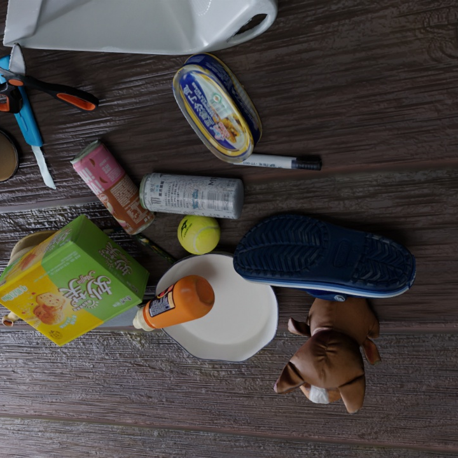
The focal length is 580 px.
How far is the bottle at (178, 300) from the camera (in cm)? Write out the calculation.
Edges: (132, 321), (214, 293)
Physical size across the line of sight ≈ 13.5 cm
Size in the image = √((214 − 132)² + (321 − 293)²) = 87 px
Distance from the camera = focal length × physical size ÷ size in the image = 580 × 13.5 ÷ 87 = 90.0 cm
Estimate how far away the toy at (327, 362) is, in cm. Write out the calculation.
Edges: (349, 297), (349, 413)
Physical size across the line of sight ≈ 16.9 cm
Size in the image = 413 − 297 = 116 px
Distance from the camera = focal length × physical size ÷ size in the image = 580 × 16.9 ÷ 116 = 84.5 cm
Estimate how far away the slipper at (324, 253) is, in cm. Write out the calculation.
Edges: (241, 239), (413, 281)
Physical size across the line of sight ≈ 25.4 cm
Size in the image = √((413 − 241)² + (281 − 239)²) = 177 px
Distance from the camera = focal length × physical size ÷ size in the image = 580 × 25.4 ÷ 177 = 83.2 cm
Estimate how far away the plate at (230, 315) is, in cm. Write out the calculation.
Edges: (155, 295), (276, 295)
Physical size across the line of sight ≈ 19.6 cm
Size in the image = 276 − 155 = 121 px
Distance from the camera = focal length × physical size ÷ size in the image = 580 × 19.6 ÷ 121 = 94.0 cm
